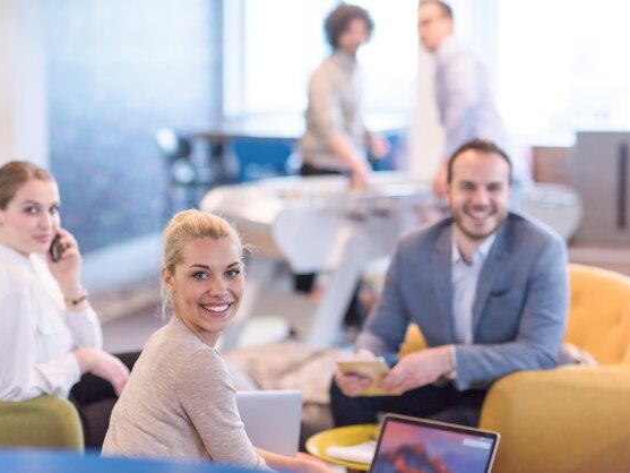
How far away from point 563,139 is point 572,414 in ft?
19.3

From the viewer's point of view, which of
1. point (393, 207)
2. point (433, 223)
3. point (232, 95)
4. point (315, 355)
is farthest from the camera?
point (232, 95)

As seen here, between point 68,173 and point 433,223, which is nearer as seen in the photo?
point 433,223

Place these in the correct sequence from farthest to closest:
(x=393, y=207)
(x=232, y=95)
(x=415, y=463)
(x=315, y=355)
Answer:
(x=232, y=95) > (x=393, y=207) > (x=315, y=355) > (x=415, y=463)

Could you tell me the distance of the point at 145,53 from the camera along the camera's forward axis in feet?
30.9

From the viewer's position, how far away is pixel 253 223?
5386 mm

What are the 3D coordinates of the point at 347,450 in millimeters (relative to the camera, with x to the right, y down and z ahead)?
(83, 540, 3253)

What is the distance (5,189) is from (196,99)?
24.7ft

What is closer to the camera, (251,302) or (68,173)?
(251,302)

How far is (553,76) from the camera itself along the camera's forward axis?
9651 millimetres

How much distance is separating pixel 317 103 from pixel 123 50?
345 centimetres

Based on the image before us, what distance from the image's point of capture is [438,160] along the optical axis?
6638 mm

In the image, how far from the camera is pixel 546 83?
31.7 feet

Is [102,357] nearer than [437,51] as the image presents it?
Yes

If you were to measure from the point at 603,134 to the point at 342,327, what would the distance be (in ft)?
5.47

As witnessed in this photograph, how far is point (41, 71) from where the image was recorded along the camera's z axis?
7476 millimetres

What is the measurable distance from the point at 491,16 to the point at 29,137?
400 centimetres

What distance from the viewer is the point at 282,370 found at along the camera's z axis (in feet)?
14.6

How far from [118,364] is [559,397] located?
1.11 m

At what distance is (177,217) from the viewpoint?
97.8 inches

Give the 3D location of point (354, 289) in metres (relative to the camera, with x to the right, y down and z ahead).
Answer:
(0.20, 0.26, 6.38)

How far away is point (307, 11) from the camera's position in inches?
435

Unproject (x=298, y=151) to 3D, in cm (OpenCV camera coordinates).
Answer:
(-12, -61, 928)
